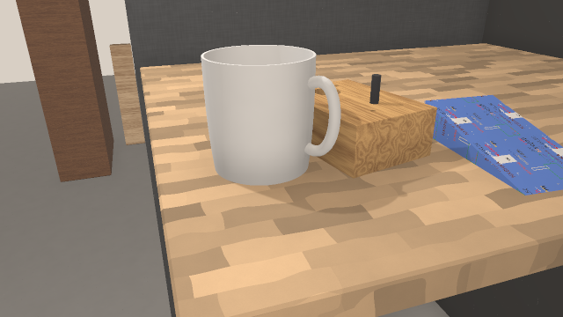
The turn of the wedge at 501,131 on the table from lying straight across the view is 75°.
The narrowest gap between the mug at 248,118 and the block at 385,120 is 6 mm.
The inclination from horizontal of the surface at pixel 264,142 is 87°.
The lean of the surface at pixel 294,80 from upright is 0°.
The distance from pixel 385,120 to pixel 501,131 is 143 mm.
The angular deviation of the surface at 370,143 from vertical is 0°.
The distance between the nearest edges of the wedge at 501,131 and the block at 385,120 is 29 mm.
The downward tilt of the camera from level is 24°.
